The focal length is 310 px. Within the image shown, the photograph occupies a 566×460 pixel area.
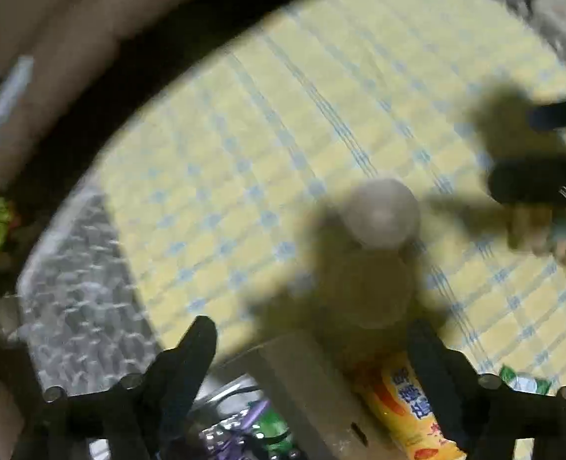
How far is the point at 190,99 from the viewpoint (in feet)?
1.029

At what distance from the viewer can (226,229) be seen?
0.269 m

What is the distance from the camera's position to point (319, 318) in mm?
231

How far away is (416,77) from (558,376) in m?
0.306

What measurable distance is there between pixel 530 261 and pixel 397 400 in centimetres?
15.5

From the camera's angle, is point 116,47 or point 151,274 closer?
point 151,274

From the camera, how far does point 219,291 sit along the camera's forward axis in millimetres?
261

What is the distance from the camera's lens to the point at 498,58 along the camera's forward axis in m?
0.219

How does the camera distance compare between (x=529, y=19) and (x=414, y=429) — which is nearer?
(x=414, y=429)

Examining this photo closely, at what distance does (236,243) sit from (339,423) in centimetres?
16.9

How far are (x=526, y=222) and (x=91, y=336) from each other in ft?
1.504

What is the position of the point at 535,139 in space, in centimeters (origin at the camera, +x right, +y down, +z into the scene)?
(22.7, -8.6, 19.8)

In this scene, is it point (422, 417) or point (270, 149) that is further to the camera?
point (270, 149)

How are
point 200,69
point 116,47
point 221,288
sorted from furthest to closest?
point 116,47 → point 200,69 → point 221,288

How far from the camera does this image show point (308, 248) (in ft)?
0.800

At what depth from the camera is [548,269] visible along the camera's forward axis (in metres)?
0.179

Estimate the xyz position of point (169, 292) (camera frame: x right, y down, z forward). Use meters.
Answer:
(-0.110, 0.059, 0.276)

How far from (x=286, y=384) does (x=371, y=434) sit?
3.43 inches

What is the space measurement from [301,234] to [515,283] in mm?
183

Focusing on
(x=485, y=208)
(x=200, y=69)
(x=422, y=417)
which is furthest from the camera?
(x=200, y=69)

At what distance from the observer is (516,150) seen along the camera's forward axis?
20.3 centimetres

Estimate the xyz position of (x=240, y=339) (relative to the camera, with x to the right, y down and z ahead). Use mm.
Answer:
(-37, 92, 247)

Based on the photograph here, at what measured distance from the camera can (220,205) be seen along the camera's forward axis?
0.906ft
